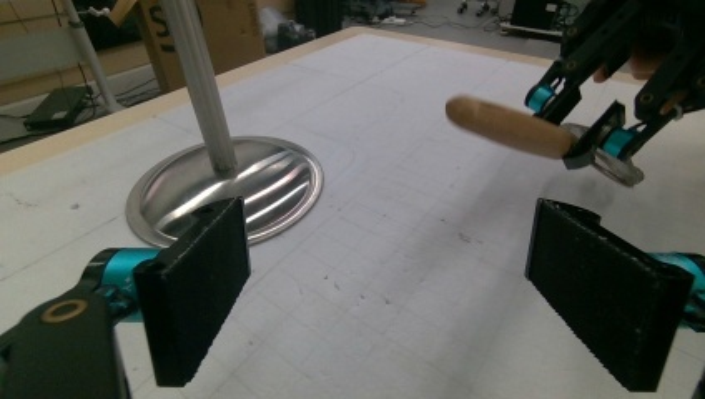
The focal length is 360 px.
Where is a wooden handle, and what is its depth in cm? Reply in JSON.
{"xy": [507, 127], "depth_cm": 16.6}
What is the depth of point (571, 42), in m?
0.221
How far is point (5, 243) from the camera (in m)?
0.242
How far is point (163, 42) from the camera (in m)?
1.617
